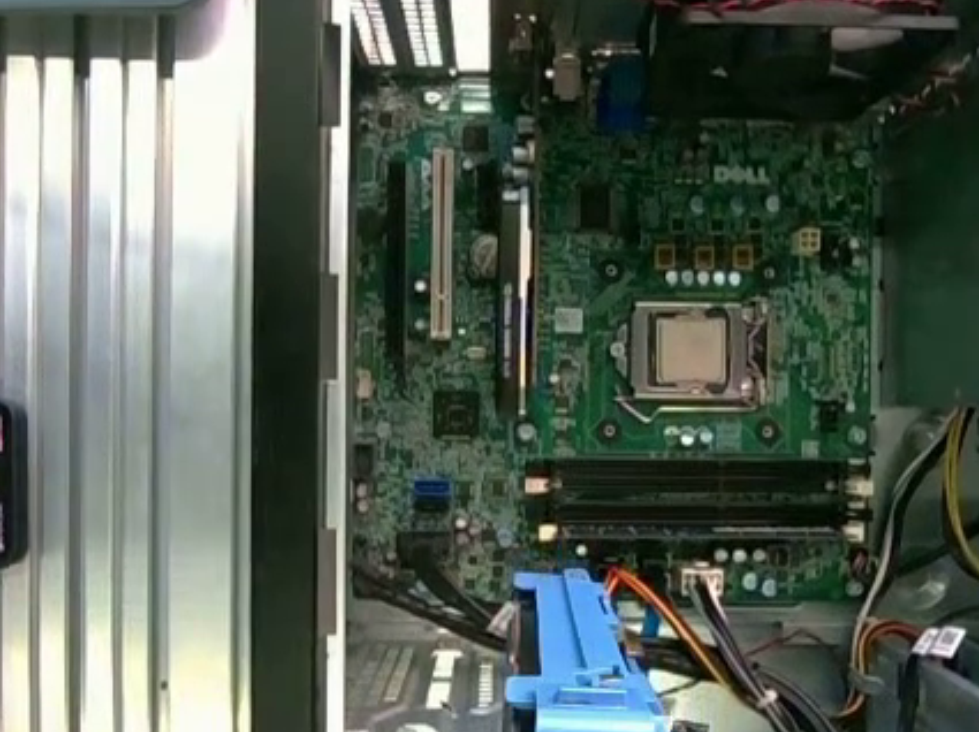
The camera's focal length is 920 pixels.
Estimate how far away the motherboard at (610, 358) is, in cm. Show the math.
Real span ≈ 20.4 cm
Edge pixels: (605, 565), (616, 123)
Span in pixels = √((616 - 605)² + (565 - 123)²) = 442 px
Distance = focal length × real span / span in pixels = 920 × 20.4 / 442 = 42.5 cm
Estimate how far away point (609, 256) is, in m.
0.426
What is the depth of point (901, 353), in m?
0.418
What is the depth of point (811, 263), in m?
0.429
